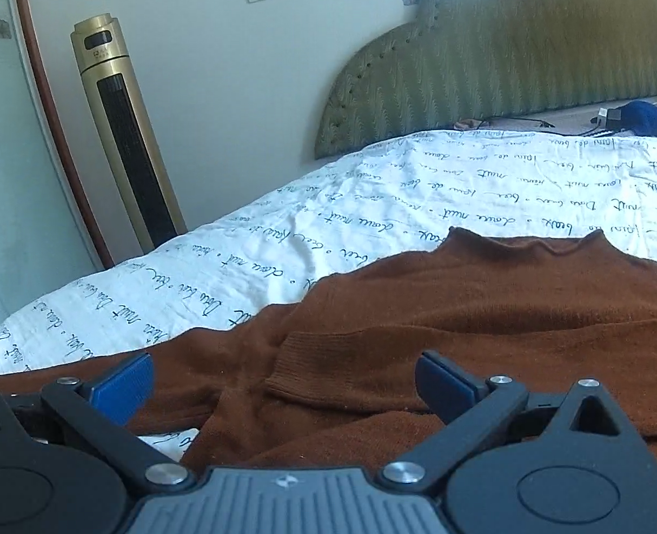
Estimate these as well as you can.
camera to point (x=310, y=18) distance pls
Somewhere near 0.991m.

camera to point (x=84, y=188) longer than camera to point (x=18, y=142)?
Yep

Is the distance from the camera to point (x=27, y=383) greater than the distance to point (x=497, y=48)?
Nope

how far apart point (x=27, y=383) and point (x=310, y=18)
approx 1.098m

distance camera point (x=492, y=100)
The depth is 1.101m.

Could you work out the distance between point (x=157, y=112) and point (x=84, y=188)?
Somewhere around 0.343m.

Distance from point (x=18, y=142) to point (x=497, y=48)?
Around 1.410m, point to point.

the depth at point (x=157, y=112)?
I'd estimate 1.036m.

